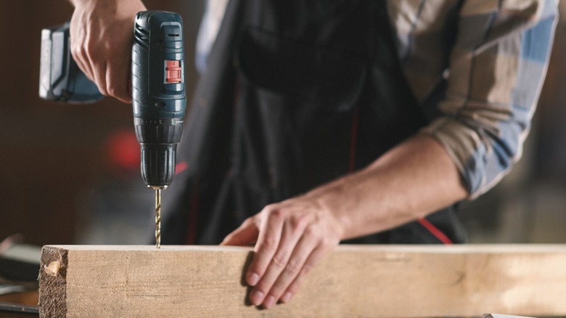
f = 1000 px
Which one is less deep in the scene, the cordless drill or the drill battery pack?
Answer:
the cordless drill
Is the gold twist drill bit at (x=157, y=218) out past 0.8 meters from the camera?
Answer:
yes
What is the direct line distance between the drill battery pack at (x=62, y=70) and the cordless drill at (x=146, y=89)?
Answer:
0.2 meters
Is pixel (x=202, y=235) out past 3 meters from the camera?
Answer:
no
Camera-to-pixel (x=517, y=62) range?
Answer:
1.3 meters
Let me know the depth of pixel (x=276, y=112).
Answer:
1.5 meters
